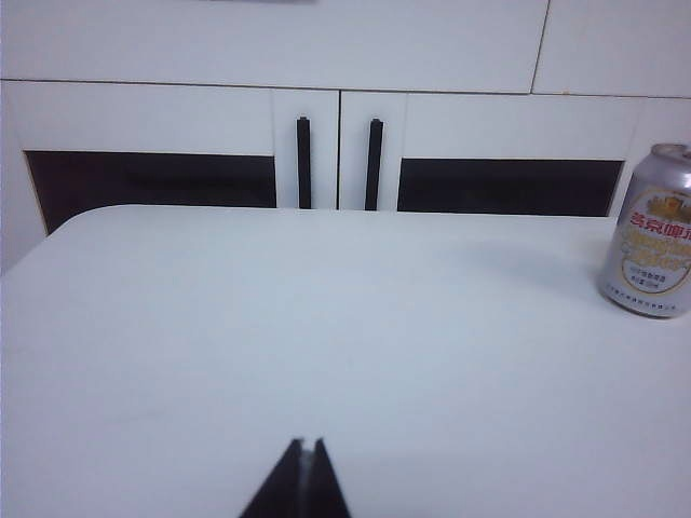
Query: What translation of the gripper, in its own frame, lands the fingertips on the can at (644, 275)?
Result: right: 214 mm / down: 101 mm / forward: 241 mm
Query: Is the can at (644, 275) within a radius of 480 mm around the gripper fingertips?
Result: yep
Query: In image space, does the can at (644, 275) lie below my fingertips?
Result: nope
